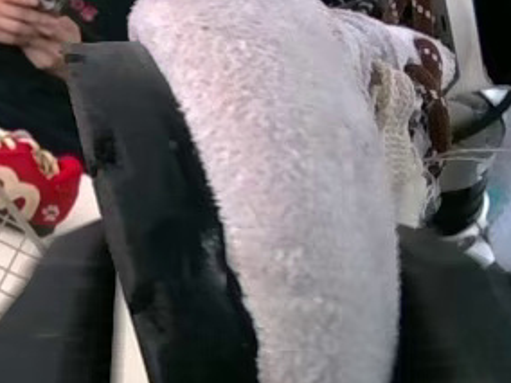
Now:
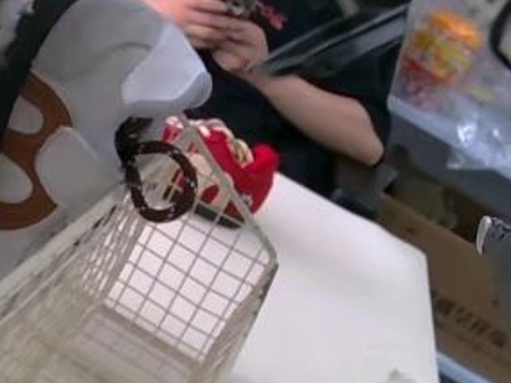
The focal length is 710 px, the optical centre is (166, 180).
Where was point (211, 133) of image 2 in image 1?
[17, 146]
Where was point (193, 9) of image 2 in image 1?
[3, 2]
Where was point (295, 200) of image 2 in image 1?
hidden
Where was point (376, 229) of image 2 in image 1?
hidden
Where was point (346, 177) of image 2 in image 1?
hidden
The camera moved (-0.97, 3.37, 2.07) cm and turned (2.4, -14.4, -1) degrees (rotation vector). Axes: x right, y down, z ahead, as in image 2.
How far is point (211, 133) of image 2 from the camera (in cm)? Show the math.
Match in image 1: (17, 146)
Lens distortion: small
Corrected for the turn = (17, 146) rotated by (-2.4, 14.4, 1) degrees = (198, 175)
Parallax in y = 175 - 133 = 42 px
Pixels from centre = 175 - 180 = -5 px
Depth = (focal length × move down - pixels from centre × move ahead) / parallax = (710 × 3.37 - (-5) × 2.07) / 42 = (2392.7 - (-10.35)) / 42 = 2403.05 / 42 = 57.2 cm
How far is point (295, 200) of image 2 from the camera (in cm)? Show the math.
Match in image 1: hidden, so can't triangulate
Depth ≈ 72.5 cm
